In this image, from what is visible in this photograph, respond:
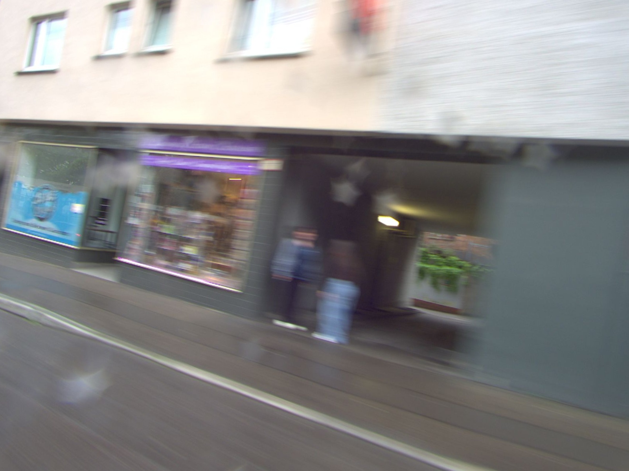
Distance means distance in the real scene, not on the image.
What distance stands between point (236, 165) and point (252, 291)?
98.9 inches

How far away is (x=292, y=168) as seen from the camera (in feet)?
23.6

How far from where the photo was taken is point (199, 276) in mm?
8097

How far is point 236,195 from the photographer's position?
40.1ft

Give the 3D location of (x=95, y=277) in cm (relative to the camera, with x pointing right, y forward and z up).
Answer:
(-503, 888, -93)

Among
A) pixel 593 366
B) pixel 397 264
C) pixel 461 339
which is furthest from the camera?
pixel 397 264

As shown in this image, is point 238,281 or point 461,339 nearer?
point 238,281

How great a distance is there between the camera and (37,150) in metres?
10.9

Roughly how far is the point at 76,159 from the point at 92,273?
4872 mm

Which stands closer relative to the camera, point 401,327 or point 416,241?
point 401,327

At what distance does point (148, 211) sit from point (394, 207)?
7.27m

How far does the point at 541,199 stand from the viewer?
502 centimetres

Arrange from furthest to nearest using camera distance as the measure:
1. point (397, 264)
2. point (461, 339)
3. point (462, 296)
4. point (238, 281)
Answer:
point (462, 296)
point (397, 264)
point (461, 339)
point (238, 281)

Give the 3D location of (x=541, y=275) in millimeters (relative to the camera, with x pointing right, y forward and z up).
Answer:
(2884, 4926, -492)

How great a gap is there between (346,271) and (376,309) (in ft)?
24.0

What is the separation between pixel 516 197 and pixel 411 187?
3.79m

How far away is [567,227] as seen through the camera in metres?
4.88

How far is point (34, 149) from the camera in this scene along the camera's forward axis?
10.9m

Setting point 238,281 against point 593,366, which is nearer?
point 593,366

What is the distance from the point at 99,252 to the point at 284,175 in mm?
5684

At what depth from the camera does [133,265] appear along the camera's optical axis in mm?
8198

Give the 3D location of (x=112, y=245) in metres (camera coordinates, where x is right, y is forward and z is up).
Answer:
(-5.36, 10.26, -0.27)

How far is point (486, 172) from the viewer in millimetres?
6571
